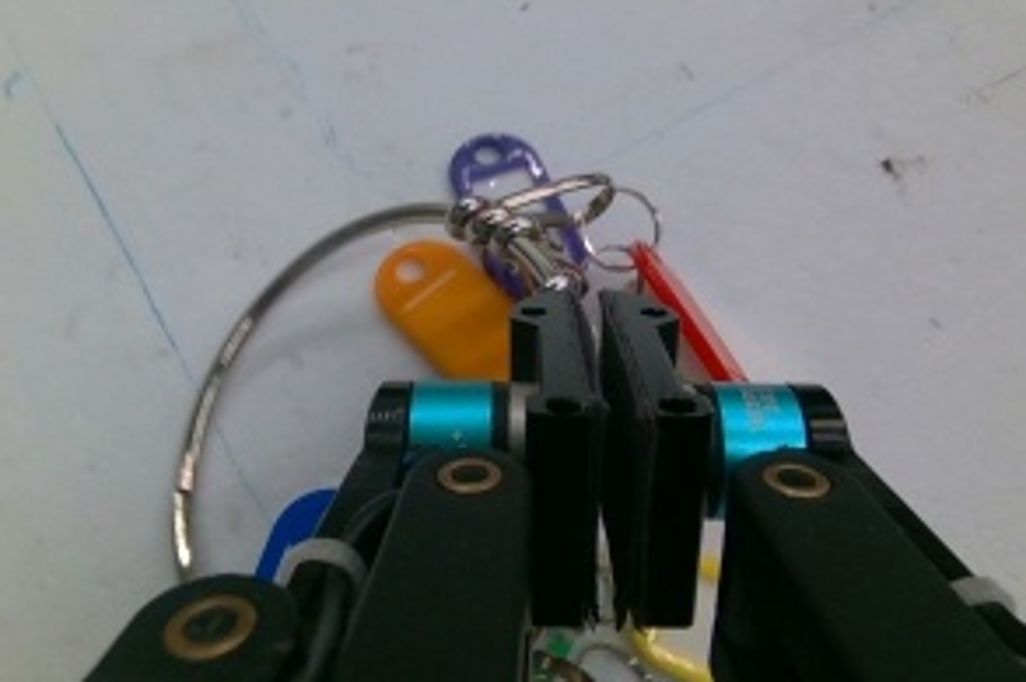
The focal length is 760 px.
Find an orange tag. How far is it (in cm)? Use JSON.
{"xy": [446, 306], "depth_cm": 16.4}
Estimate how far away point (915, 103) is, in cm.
20.4
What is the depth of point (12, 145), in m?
0.17
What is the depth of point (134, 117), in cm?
18.1
